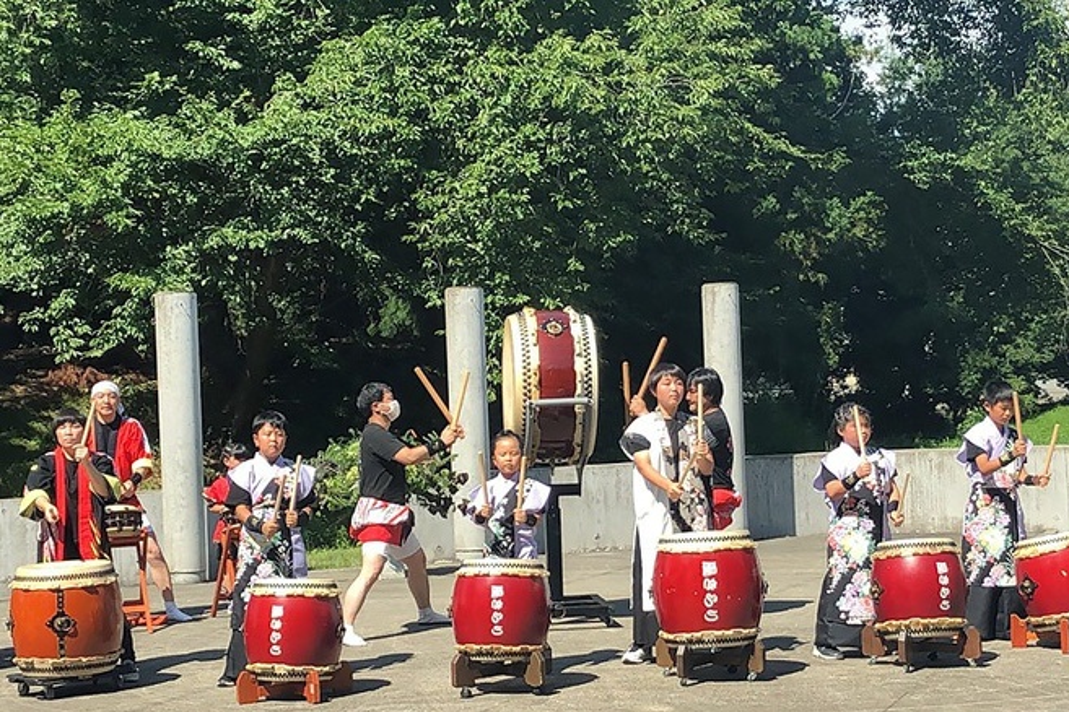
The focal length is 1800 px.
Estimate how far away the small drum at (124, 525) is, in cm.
1268.8
